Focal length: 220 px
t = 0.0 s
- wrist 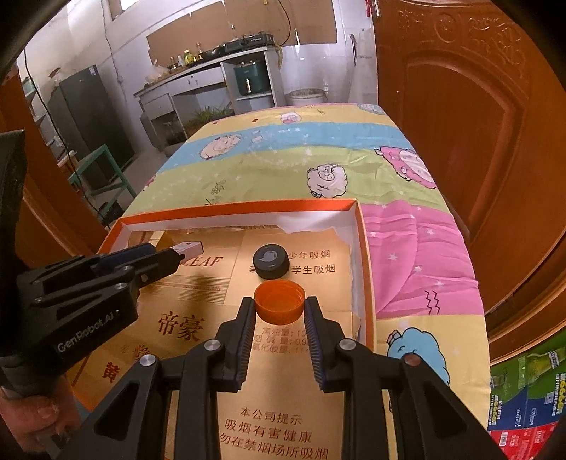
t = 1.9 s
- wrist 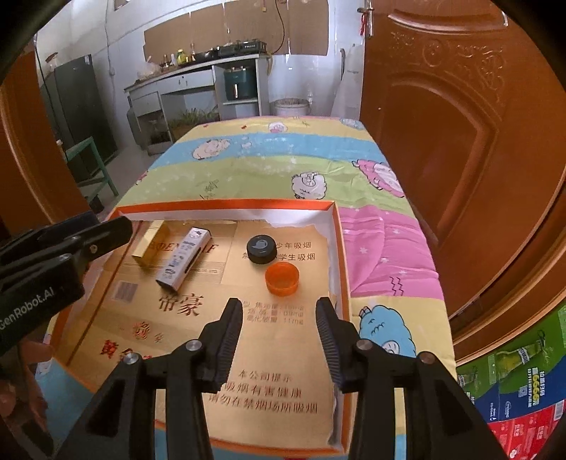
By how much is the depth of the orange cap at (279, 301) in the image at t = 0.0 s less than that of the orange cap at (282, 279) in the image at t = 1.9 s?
6.5 cm
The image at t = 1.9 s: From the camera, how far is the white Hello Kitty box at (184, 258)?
20.5 cm
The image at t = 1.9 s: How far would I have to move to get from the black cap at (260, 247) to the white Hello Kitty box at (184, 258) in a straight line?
7.9 cm
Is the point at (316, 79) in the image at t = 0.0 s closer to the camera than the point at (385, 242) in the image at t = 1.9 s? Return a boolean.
false
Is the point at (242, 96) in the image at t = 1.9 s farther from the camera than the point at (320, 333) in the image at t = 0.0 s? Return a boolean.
true
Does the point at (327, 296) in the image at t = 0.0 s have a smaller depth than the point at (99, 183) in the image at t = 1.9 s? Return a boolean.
true
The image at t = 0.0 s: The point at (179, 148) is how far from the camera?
45.0 cm
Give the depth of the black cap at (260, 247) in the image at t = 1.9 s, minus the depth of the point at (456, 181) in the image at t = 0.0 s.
-21.3 cm
